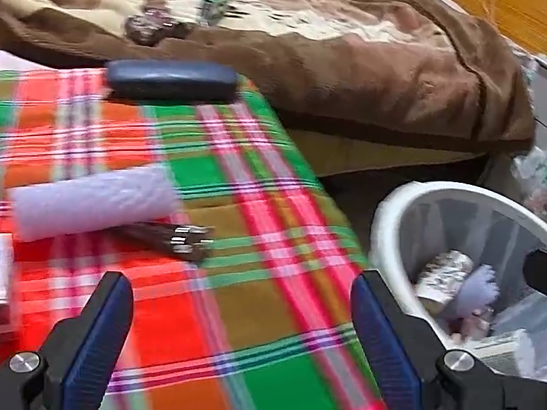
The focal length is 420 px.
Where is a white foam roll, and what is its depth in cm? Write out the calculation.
Position in the image: (111, 200)
Edge pixels: (90, 175), (99, 230)
Apparent size = sqrt((99 - 90)**2 + (230 - 175)**2) = 56 px
True size ~ 3.4 cm
Distance from the camera = focal length * true size / apparent size = 420 * 3.4 / 56 = 25.5 cm
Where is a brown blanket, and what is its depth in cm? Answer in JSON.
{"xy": [350, 52], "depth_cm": 78.0}
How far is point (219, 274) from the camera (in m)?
0.253
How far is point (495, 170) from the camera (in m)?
1.038
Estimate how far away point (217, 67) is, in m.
0.451
